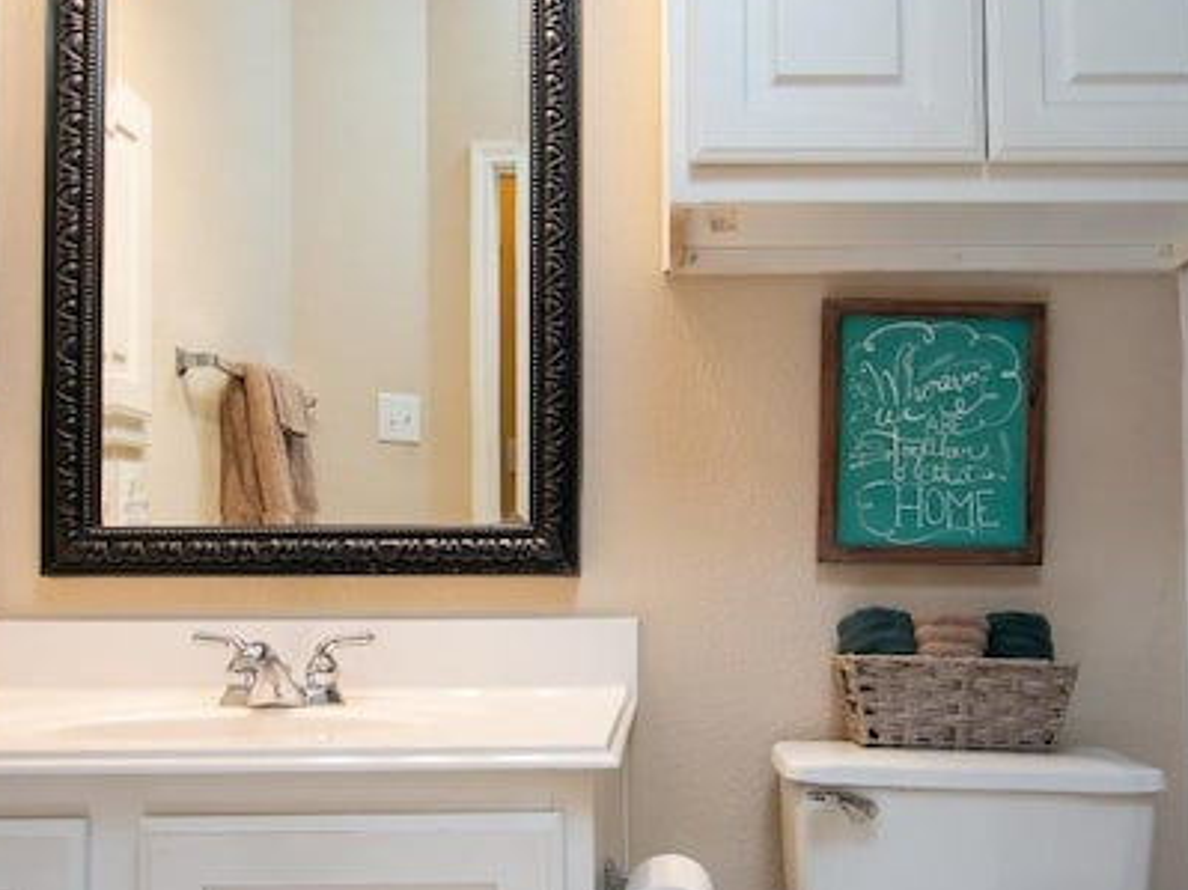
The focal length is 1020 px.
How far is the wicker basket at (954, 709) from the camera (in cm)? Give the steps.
Endpoints: (838, 700), (1069, 706)
Actual span ~ 28.1 cm
Apparent span = sqrt((1069 - 838)**2 + (706 - 700)**2) = 231 px
Depth = focal length * actual span / apparent span = 1020 * 28.1 / 231 = 124.1 cm
